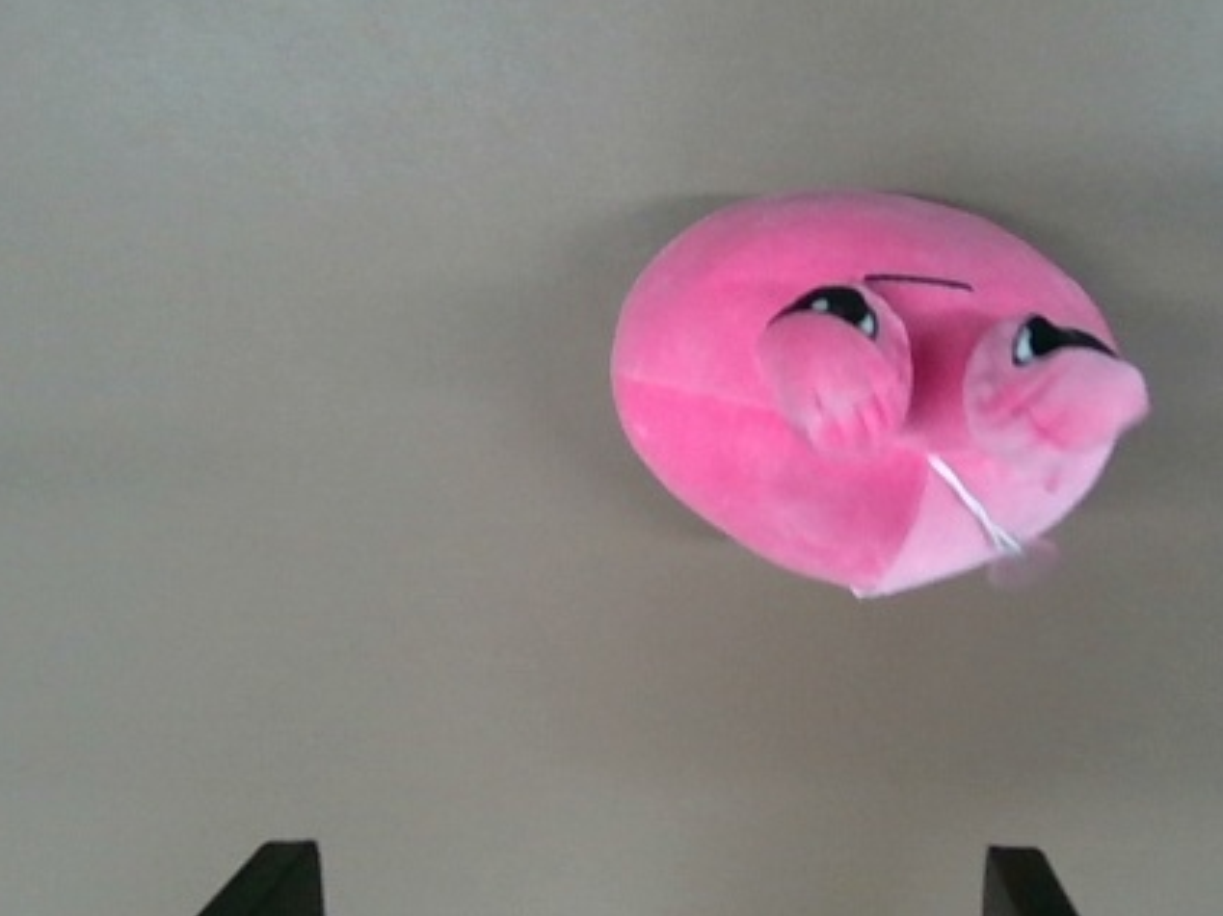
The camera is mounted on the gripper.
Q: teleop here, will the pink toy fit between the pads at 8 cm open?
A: No.
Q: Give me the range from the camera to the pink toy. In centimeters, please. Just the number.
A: 29.8
